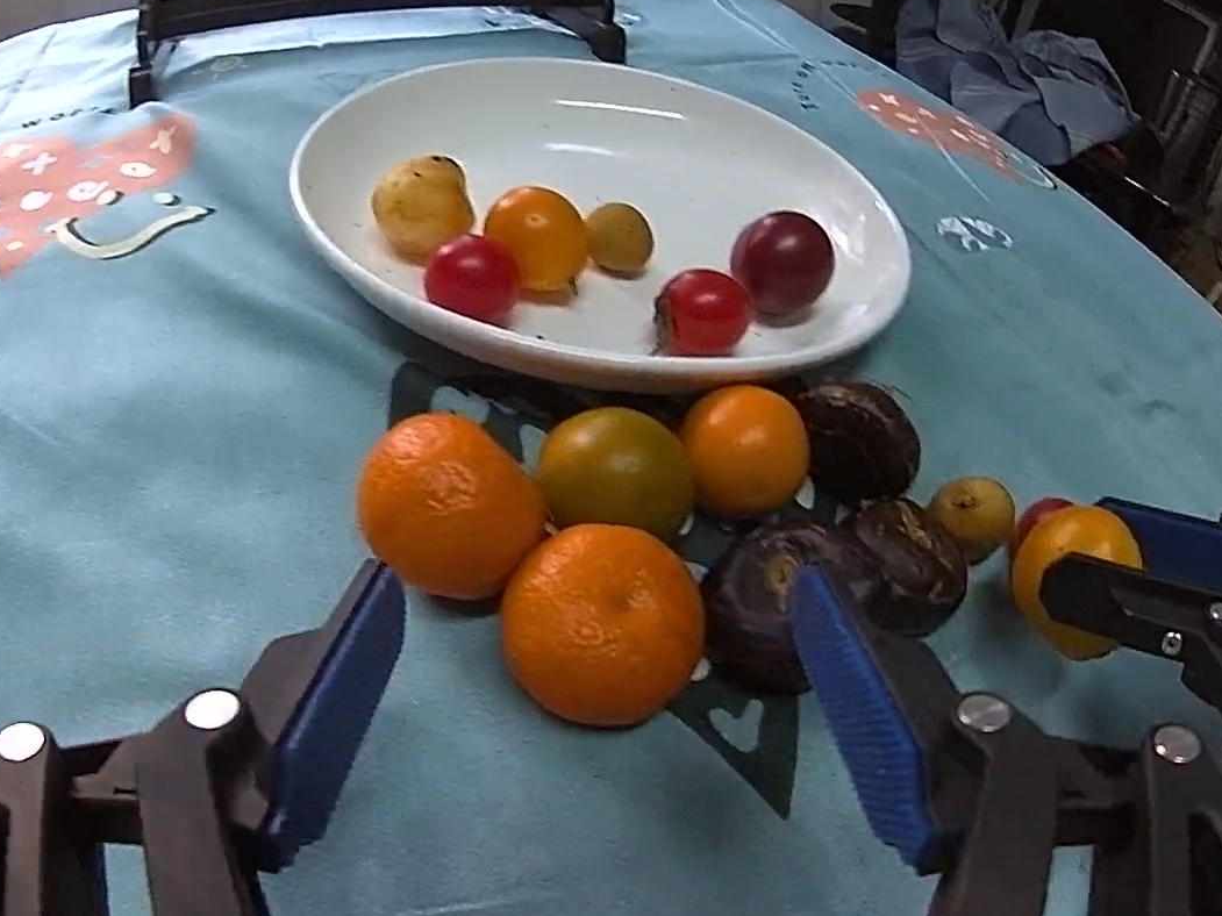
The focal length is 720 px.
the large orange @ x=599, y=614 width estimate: 4.3cm
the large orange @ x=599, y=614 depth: 13.8cm
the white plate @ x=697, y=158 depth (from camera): 36.6cm
